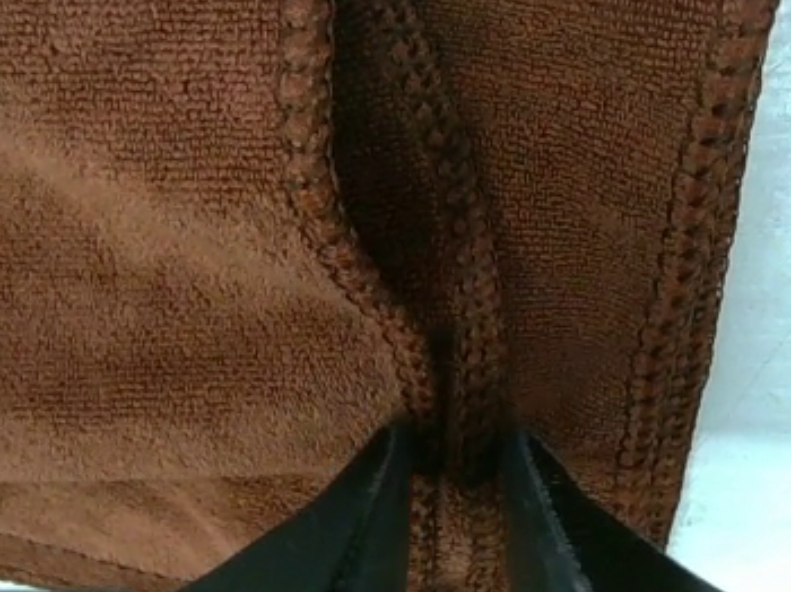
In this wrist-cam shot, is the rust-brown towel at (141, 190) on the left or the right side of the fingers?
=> Left.
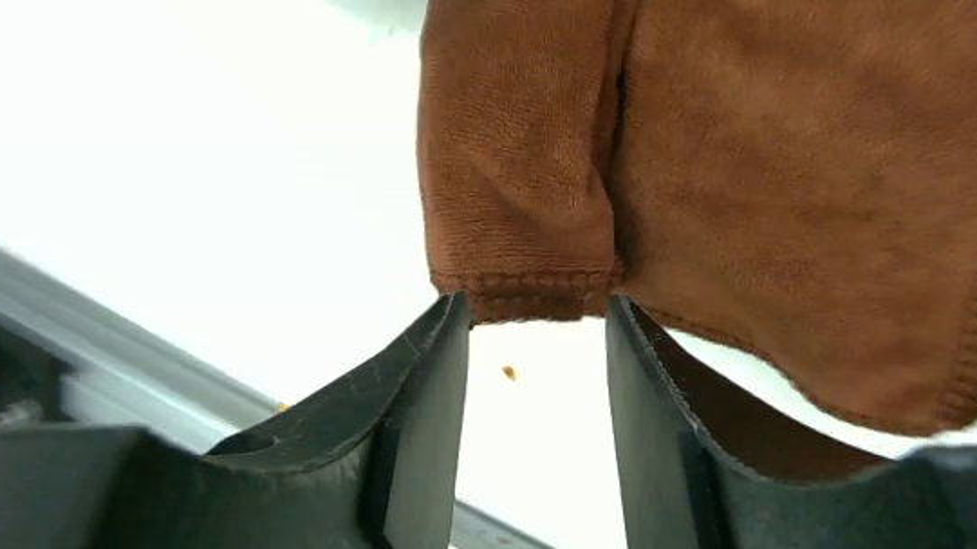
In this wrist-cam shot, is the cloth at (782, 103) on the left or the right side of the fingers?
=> Right.
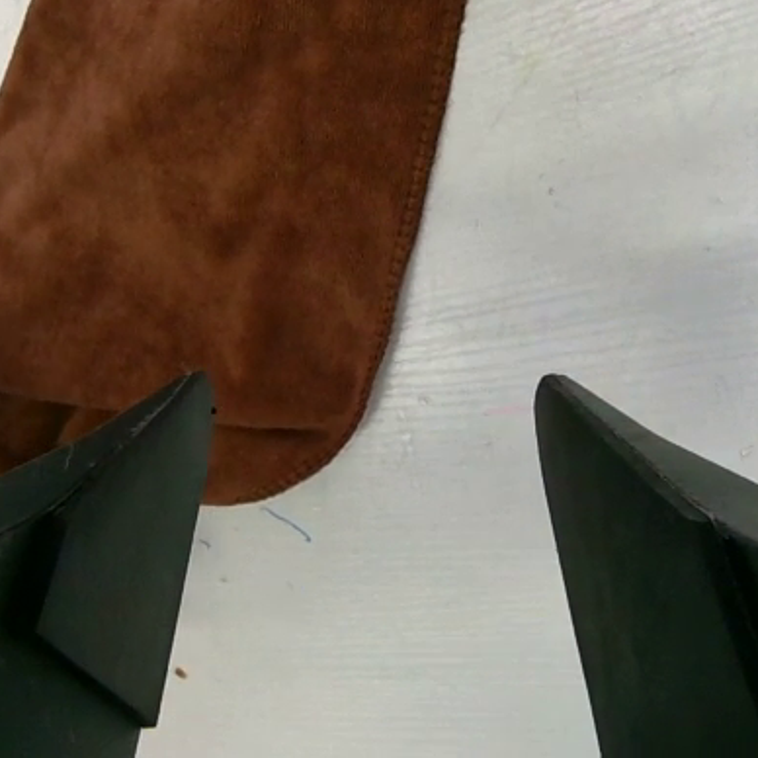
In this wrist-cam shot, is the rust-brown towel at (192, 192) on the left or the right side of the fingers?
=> Left.
